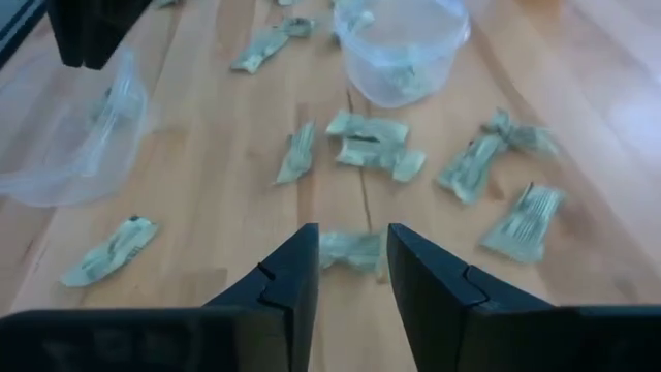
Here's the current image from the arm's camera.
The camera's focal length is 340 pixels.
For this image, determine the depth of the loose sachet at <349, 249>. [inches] 7.7 inches
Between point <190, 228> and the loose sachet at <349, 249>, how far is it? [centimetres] 10.6 centimetres
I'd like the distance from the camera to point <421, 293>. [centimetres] 7.8 centimetres
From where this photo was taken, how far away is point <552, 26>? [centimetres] 29.9 centimetres
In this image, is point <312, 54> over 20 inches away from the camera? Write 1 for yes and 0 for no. 0
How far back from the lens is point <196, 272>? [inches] 8.0 inches
